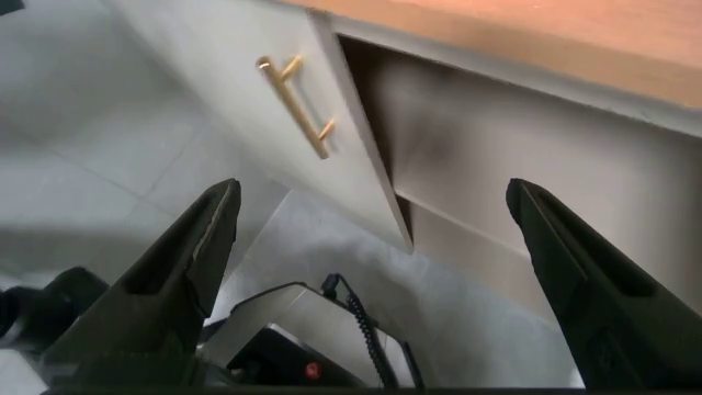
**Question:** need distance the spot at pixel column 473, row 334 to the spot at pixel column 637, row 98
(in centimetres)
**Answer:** I get 73.9 cm.

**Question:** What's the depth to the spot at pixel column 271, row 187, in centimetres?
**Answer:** Somewhere near 101.3 cm.

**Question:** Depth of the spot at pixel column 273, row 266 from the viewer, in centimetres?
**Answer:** I'd estimate 105.7 cm.

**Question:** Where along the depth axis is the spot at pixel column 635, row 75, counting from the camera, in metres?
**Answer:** Roughly 0.161 m.

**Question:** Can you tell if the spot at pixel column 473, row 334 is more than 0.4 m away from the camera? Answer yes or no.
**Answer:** Yes.

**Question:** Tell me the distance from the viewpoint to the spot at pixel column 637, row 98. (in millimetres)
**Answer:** Around 176 mm.

